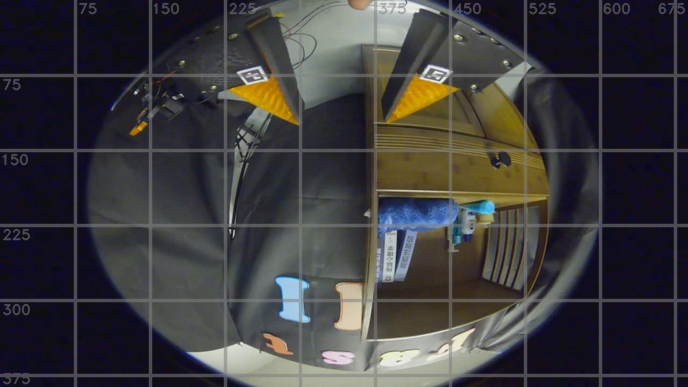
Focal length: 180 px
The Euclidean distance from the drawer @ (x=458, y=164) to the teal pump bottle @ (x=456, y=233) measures 404mm.
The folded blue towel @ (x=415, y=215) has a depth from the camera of 285mm.
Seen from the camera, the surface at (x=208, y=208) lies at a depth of 736mm.
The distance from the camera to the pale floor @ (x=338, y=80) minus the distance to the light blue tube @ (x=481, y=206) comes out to 476mm.
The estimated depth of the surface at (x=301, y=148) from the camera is 848mm.
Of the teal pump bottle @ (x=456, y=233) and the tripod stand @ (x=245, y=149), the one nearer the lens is the teal pump bottle.
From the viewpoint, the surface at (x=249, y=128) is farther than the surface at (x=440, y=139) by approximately 847mm.
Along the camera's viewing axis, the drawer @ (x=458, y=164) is 282mm out.
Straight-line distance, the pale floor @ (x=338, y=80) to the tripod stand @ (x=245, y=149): 802mm.
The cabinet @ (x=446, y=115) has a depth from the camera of 314mm.
